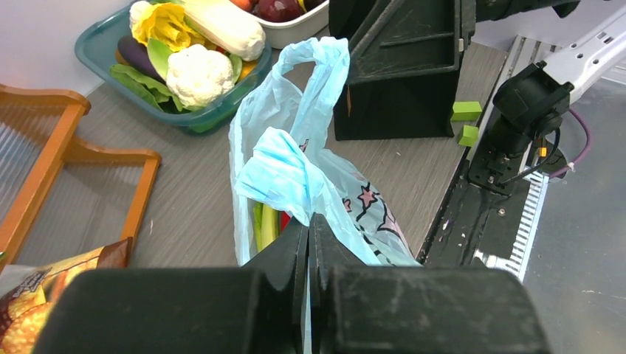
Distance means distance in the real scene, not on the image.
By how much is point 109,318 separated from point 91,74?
80.7 cm

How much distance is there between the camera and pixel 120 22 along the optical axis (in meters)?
0.657

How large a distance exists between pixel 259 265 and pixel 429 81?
46.8cm

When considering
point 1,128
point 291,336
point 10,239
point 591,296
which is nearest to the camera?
point 291,336

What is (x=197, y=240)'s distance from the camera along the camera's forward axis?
48.5 centimetres

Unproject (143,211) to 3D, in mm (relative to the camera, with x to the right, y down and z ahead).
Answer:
(-263, 52, 492)

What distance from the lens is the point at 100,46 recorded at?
2.044ft

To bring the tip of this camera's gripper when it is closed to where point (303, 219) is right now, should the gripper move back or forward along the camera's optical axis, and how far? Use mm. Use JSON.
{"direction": "back", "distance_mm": 24}

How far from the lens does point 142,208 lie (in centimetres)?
49.2

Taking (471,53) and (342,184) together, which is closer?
(342,184)

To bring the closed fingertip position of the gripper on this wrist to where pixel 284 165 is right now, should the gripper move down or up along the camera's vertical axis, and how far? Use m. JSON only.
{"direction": "up", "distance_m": 0.023}

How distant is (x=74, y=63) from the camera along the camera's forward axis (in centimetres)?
63.2

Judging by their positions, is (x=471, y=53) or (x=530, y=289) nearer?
(x=530, y=289)

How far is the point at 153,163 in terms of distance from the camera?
52.8 cm

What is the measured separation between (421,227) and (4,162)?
0.677 metres

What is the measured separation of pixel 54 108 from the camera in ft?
1.396

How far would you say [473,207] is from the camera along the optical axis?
1.624ft

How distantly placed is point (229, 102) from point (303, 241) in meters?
0.465

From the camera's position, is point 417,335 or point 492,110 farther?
point 492,110

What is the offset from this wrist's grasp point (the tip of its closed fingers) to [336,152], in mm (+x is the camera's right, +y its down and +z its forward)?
(43, -63, 407)

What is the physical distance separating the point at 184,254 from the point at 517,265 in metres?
0.483

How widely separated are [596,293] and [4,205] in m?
0.879

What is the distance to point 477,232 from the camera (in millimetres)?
475

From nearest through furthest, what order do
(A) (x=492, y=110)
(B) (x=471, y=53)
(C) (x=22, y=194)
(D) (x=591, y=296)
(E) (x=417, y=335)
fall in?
(E) (x=417, y=335) → (C) (x=22, y=194) → (D) (x=591, y=296) → (A) (x=492, y=110) → (B) (x=471, y=53)

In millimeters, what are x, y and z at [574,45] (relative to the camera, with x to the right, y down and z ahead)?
(341, -173, 411)

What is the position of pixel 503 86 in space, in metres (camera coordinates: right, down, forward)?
(0.271, -0.130, 0.449)

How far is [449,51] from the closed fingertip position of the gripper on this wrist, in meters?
0.160
